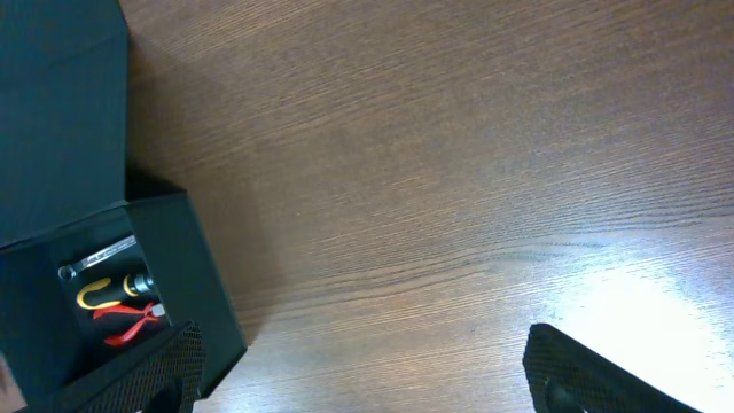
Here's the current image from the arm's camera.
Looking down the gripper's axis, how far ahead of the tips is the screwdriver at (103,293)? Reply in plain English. Only counting the approach direction, the screwdriver at (103,293) is forward of the fingertip plane by 0.239 metres.
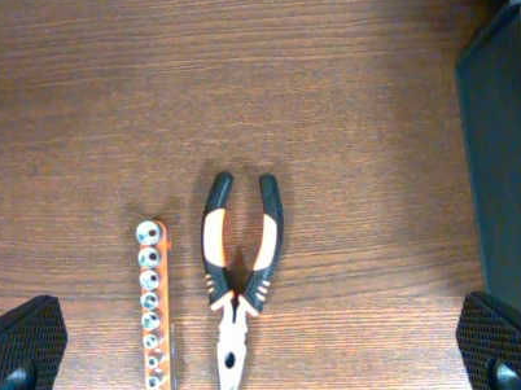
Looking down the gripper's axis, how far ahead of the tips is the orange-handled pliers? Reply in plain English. Only counting the approach direction, the orange-handled pliers is forward of the fingertip plane by 0.135 metres.
